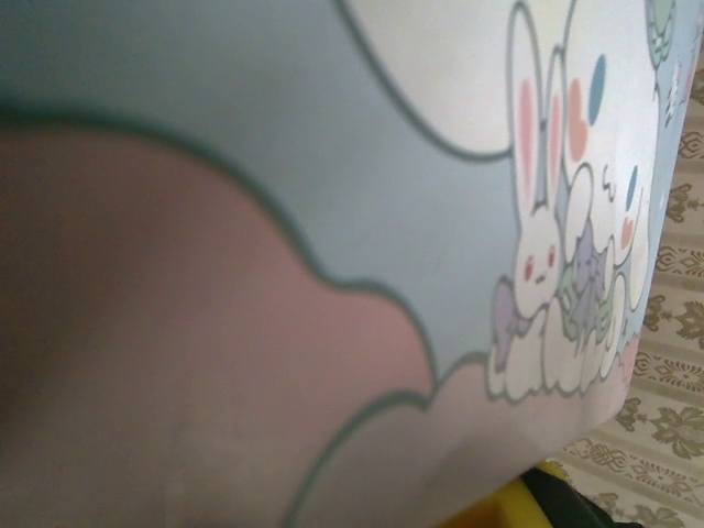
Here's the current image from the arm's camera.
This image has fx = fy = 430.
the point at 671,330 camera depth (centimeters) = 53.5
range the point at 679,183 to the point at 613,491 (centimeters) = 41.6
measured distance the point at 656,479 to the point at 662,290 (centimeters) = 24.3
